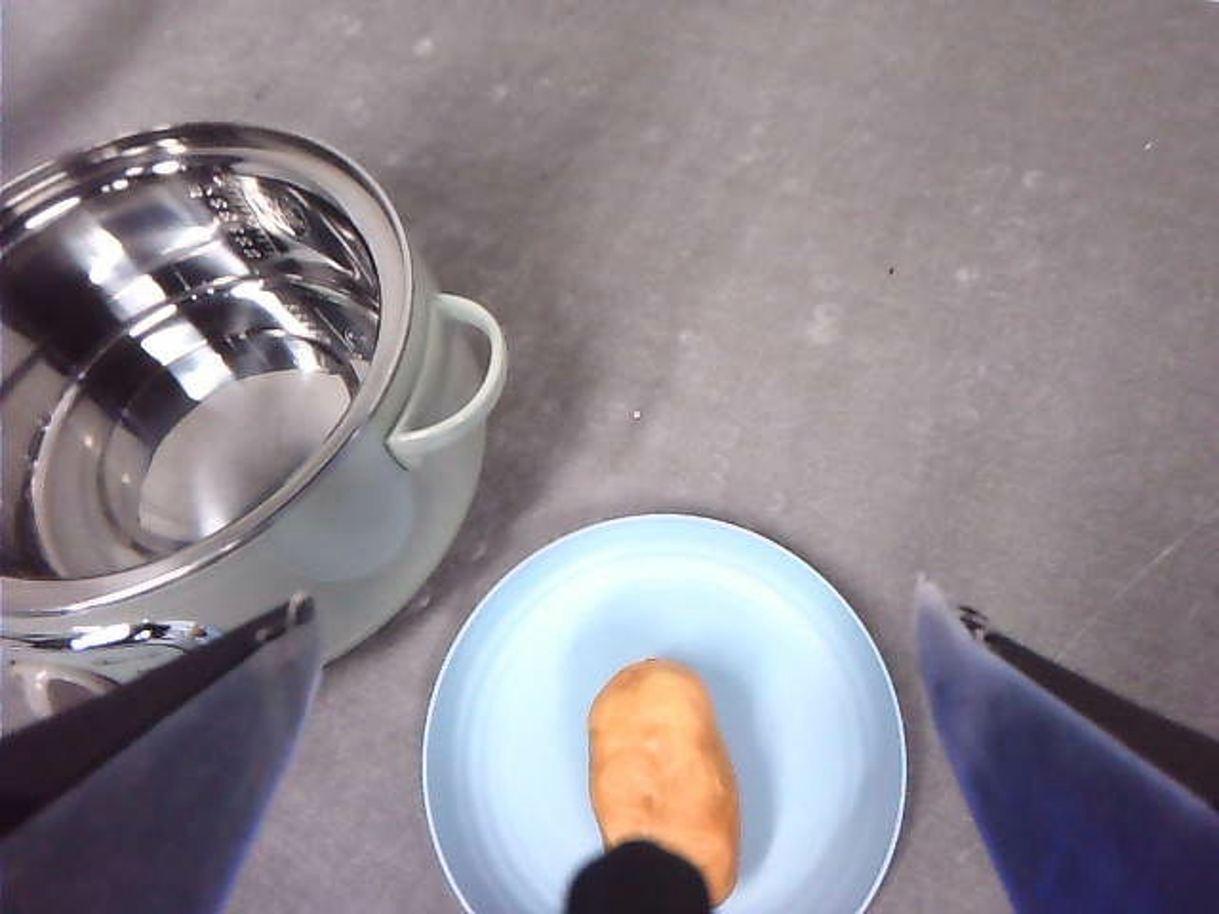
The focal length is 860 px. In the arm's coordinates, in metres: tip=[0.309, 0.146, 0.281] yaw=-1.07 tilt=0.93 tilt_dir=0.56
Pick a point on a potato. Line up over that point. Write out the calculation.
Potato: at (661, 772)
Where the gripper would land: (659, 836)
Offset right in the image ≈ 0.002 m
Offset up in the image ≈ 0.022 m
Image right, in the arm's axes = (cos(yaw), sin(yaw)) = (cos(-1.07), sin(-1.07)) = (0.480, -0.877)
Image up, in the arm's axes = (-sin(yaw), cos(yaw)) = (0.877, 0.480)
Move = offset right × image right + offset up × image up = 0.002 × (0.480, -0.877) + 0.022 × (0.877, 0.480) = (0.020, 0.009) m
New position = tip + move = (0.309, 0.146) + (0.020, 0.009) = (0.329, 0.155) m
Distance to move = √(0.020² + 0.009²) = 0.022 m
Lined up to begin with (within 0.02 m)? 0.022 ≥ 0.02, so no
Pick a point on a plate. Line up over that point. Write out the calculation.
Plate: at (800, 650)
Where the gripper would land: (659, 836)
Offset right in the image ≈ 0.064 m
Offset up in the image ≈ 0.084 m
Image right, in the arm's axes = (cos(yaw), sin(yaw)) = (cos(-1.07), sin(-1.07)) = (0.480, -0.877)
Image up, in the arm's axes = (-sin(yaw), cos(yaw)) = (0.877, 0.480)
Move = offset right × image right + offset up × image up = 0.064 × (0.480, -0.877) + 0.084 × (0.877, 0.480) = (0.104, -0.016) m
New position = tip + move = (0.309, 0.146) + (0.104, -0.016) = (0.413, 0.130) m
Distance to move = √(0.104² + (-0.016)²) = 0.105 m
Lined up to begin with (within 0.02 m)? 0.105 ≥ 0.02, so no
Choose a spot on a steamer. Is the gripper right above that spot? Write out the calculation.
Steamer: at (193, 364)
Where the gripper would land: (659, 836)
Offset right in the image ≈ -0.246 m
Offset up in the image ≈ 0.234 m
Image right, in the arm's axes = (cos(yaw), sin(yaw)) = (cos(-1.07), sin(-1.07)) = (0.480, -0.877)
Image up, in the arm's axes = (-sin(yaw), cos(yaw)) = (0.877, 0.480)
Move = offset right × image right + offset up × image up = -0.246 × (0.480, -0.877) + 0.234 × (0.877, 0.480) = (0.087, 0.328) m
New position = tip + move = (0.309, 0.146) + (0.087, 0.328) = (0.396, 0.474) m
Distance to move = √(0.087² + 0.328²) = 0.339 m
Lined up (within 0.02 m)? 0.339 ≥ 0.02, so no
